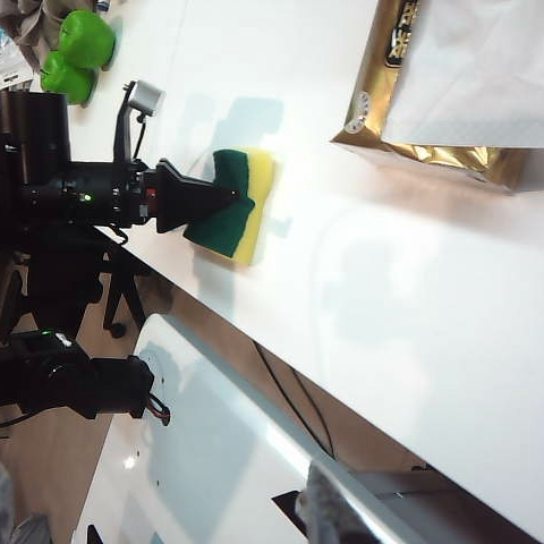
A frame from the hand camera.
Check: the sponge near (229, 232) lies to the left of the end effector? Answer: no
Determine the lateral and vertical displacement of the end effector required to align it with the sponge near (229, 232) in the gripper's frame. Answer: 2.0 cm to the right, 13.9 cm down
